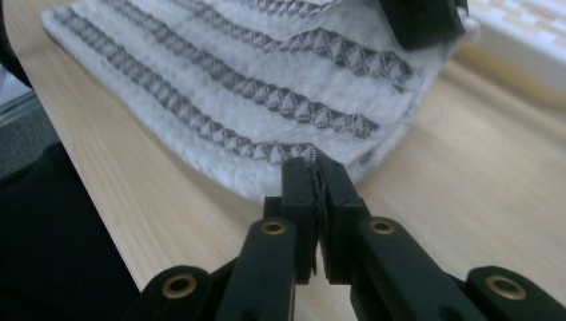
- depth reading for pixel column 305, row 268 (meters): 0.076
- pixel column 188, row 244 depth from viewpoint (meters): 0.133
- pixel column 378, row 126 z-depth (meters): 0.131
